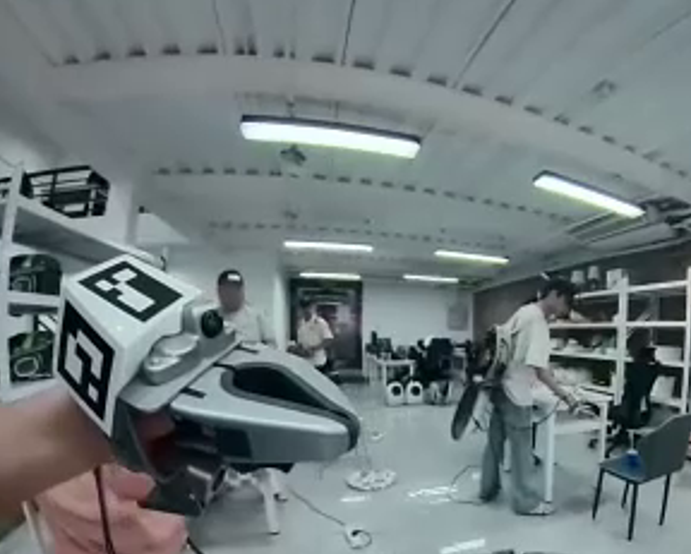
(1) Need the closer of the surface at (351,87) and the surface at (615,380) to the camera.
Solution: The surface at (351,87)
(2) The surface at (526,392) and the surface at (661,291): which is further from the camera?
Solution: The surface at (661,291)
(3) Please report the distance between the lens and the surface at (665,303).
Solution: 352cm
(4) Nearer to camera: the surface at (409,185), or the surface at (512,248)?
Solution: The surface at (409,185)
